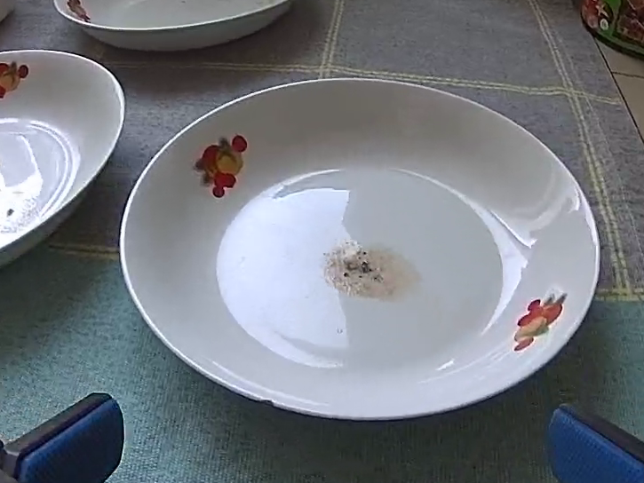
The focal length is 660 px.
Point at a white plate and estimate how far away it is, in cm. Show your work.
Location: (353, 249)
Endpoints: (121, 249), (598, 249)
Apparent size = 598 − 121 = 477 px
Physical size ≈ 17.7 cm
Distance from the camera = focal length × physical size / apparent size = 660 × 17.7 / 477 = 24.5 cm
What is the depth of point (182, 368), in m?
0.234
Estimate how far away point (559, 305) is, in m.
0.227
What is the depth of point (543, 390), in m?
0.229
